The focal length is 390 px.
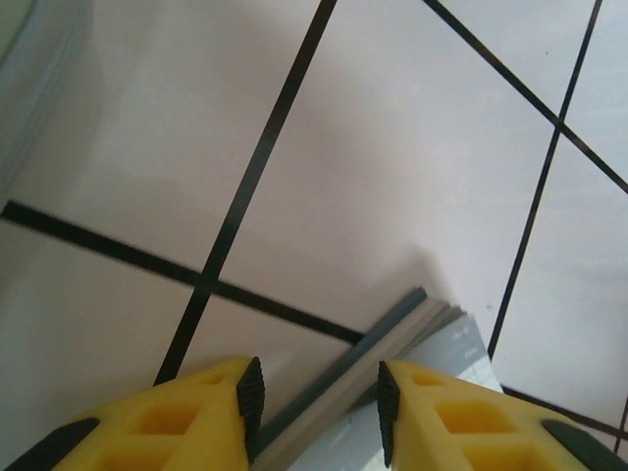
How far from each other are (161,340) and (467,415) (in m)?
0.064

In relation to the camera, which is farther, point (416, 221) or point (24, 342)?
point (416, 221)

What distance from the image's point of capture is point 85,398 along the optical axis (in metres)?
0.078

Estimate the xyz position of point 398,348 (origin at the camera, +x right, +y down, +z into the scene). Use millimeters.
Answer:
(24, 31, 108)

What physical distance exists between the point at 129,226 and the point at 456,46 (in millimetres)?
108

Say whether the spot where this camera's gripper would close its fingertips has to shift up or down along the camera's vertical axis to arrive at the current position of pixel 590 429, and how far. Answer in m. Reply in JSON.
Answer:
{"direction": "down", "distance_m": 0.046}

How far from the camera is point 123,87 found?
79 mm

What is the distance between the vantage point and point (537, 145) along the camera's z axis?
138mm

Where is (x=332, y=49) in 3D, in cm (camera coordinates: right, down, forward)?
(0.5, -4.9, 10.0)

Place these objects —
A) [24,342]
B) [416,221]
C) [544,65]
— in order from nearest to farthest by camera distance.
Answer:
[24,342], [416,221], [544,65]

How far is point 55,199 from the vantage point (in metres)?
0.075

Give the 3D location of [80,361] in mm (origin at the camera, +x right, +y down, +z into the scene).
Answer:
(-47, 25, 78)

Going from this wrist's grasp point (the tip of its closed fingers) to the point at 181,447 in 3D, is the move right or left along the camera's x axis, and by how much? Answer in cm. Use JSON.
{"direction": "left", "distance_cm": 2.1}

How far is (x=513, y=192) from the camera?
5.26 inches

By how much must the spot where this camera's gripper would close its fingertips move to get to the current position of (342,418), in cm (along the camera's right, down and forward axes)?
(0.7, 1.3, 0.8)

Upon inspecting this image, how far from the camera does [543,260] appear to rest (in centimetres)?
14.3

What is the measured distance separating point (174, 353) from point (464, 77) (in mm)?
115

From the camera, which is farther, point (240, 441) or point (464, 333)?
point (464, 333)

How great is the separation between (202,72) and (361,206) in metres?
0.051

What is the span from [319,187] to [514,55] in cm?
8.9

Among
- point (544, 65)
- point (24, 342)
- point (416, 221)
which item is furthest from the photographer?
point (544, 65)

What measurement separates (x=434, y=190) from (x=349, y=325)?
48mm

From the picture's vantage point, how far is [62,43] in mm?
74

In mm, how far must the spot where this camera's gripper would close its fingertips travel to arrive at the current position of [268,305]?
21

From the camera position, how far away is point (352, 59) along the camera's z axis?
0.103 meters

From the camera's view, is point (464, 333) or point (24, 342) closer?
point (24, 342)

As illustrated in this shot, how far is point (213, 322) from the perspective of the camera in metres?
0.090
